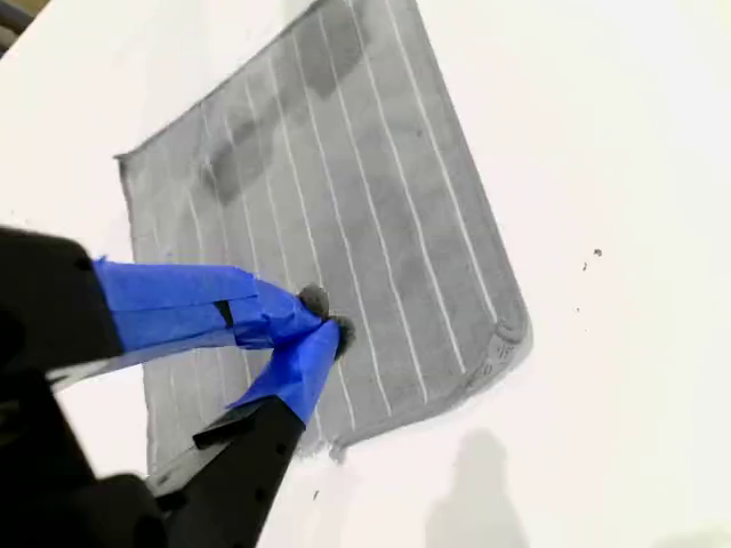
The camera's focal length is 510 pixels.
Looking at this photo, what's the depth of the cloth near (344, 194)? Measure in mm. 323 millimetres, roughly.
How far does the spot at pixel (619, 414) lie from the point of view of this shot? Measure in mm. 223 millimetres from the camera.
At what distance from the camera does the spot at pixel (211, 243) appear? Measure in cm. 38.6 centimetres or so.
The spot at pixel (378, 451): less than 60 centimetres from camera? Yes.
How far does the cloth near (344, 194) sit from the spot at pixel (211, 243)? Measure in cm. Estimated: 12.3 centimetres.
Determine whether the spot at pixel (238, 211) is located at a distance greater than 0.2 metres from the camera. Yes.
